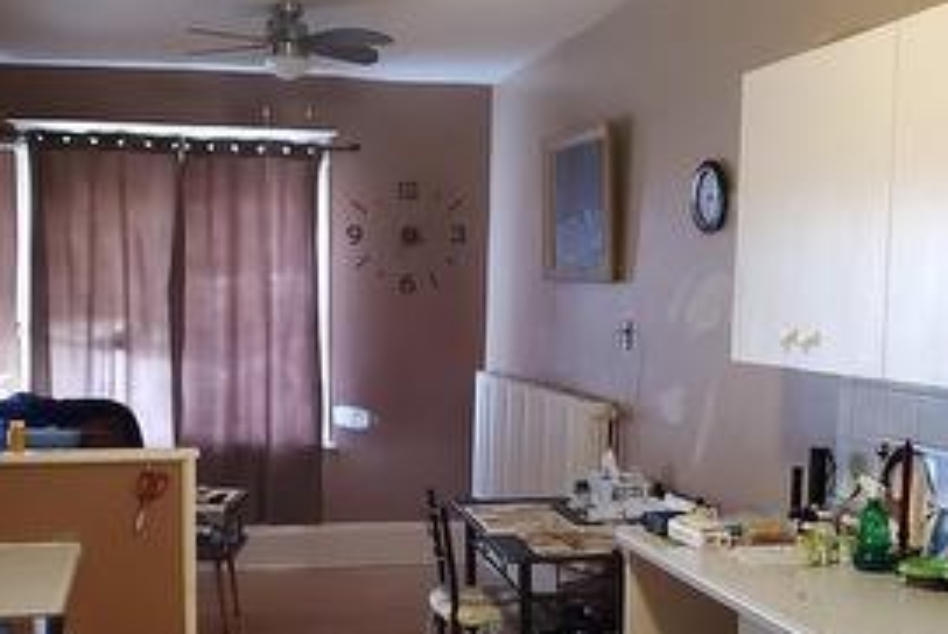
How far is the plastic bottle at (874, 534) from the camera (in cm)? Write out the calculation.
Opposite edges: (869, 497), (875, 571)
True size ≈ 15.8 cm
Size in the image = sqrt((875 - 869)^2 + (571 - 497)^2) = 74 px
Focal length ≈ 1290 px
Distance from the camera = focal length * true size / size in the image = 1290 * 15.8 / 74 = 275.4 cm
